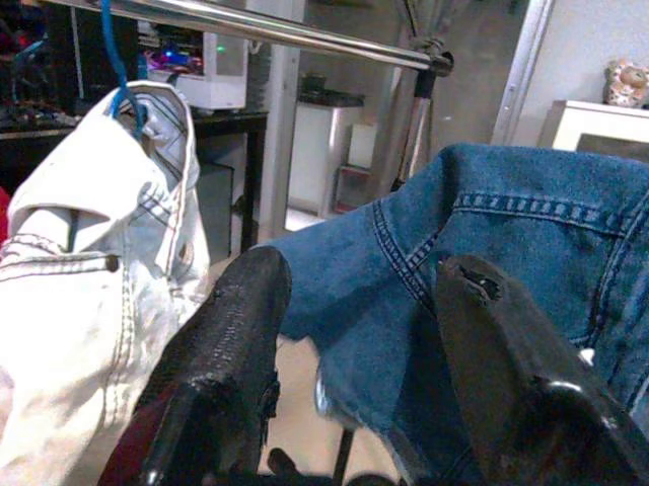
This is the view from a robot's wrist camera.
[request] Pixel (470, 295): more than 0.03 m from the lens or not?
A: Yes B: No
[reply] A
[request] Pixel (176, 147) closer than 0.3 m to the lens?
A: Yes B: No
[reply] B
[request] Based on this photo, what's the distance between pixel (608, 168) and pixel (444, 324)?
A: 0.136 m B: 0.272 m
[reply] A
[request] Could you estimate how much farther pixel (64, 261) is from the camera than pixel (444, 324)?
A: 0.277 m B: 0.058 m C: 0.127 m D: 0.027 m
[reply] C
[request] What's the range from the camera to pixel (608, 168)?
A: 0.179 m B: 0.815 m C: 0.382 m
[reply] A
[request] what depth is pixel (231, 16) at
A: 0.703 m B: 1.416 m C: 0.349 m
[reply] C
